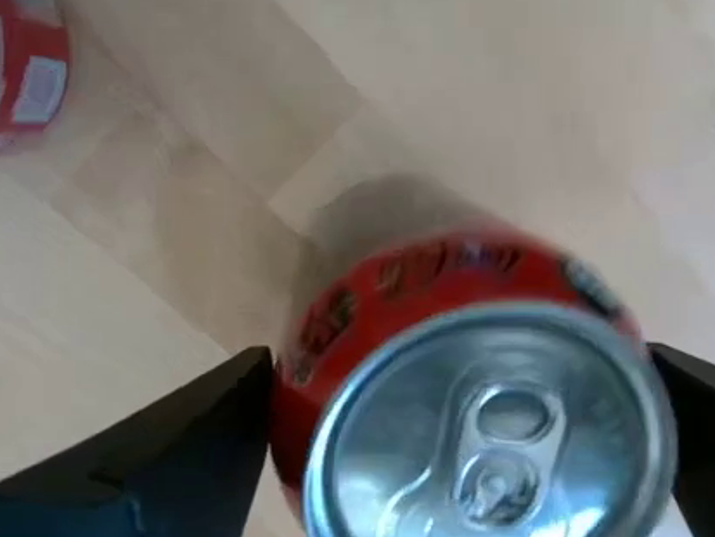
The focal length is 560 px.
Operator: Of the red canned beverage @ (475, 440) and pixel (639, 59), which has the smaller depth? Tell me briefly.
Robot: The closer one is the red canned beverage @ (475, 440).
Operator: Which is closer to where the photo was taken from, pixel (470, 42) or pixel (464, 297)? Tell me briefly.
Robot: Pixel (464, 297) is closest.
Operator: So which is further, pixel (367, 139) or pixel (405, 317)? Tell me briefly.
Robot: Probably pixel (367, 139).
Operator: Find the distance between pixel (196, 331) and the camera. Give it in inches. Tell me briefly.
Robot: Approximately 7.9 in.
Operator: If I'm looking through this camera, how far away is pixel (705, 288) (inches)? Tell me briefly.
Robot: The depth is 8.1 in.
